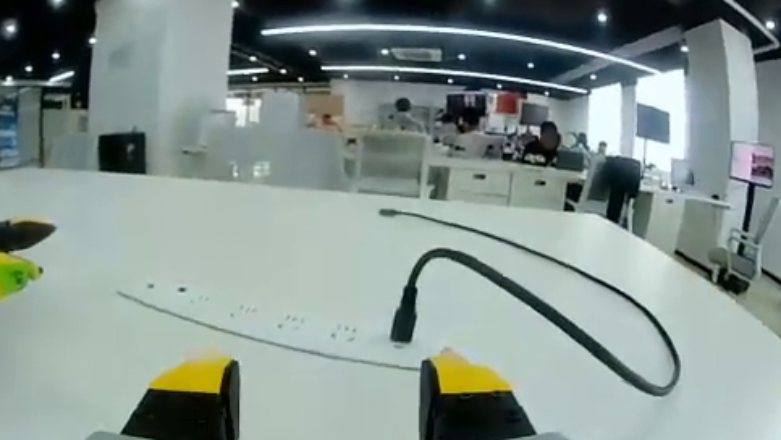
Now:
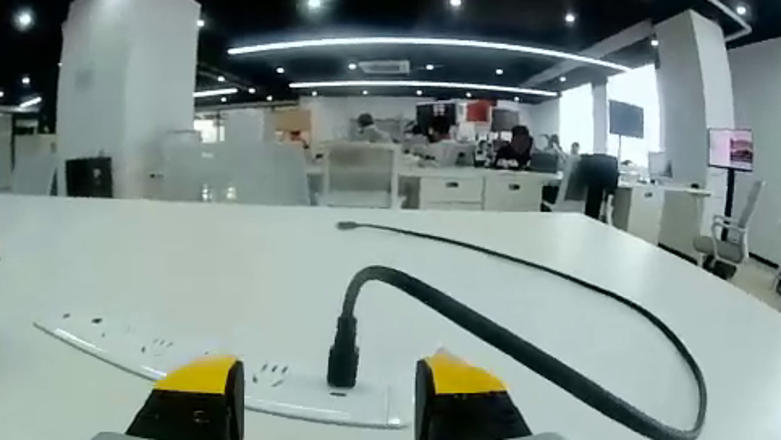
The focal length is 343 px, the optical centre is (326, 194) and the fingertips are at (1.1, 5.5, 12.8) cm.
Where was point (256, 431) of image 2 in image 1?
[314, 381]
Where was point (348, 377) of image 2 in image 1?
[407, 334]
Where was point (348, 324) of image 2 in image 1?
[412, 292]
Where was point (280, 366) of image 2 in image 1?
[351, 326]
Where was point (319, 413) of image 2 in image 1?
[382, 361]
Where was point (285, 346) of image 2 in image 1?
[347, 314]
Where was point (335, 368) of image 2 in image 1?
[398, 325]
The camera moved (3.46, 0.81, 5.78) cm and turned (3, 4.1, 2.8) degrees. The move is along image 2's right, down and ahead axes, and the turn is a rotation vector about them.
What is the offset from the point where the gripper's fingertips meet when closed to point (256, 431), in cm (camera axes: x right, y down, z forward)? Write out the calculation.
Match in image 1: (314, 381)
Lens distortion: too large to triangulate
Estimated depth ≈ 13.9 cm
Right of the camera ≈ -3.5 cm
Down from the camera ≈ 11.8 cm
From the fingertips = (right, down, depth) - fingertips = (-3.5, 11.8, 13.9) - (1.1, 5.5, 12.8) = (-4.6, 6.3, 1.1) cm
Between the fingers? no
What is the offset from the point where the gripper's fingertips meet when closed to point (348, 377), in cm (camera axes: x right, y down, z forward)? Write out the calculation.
Match in image 1: (407, 334)
Lens distortion: too large to triangulate
Estimated depth ≈ 17.0 cm
Right of the camera ≈ 1.2 cm
Down from the camera ≈ 10.1 cm
From the fingertips = (right, down, depth) - fingertips = (1.2, 10.1, 17.0) - (1.1, 5.5, 12.8) = (0.1, 4.6, 4.2) cm
Between the fingers? no
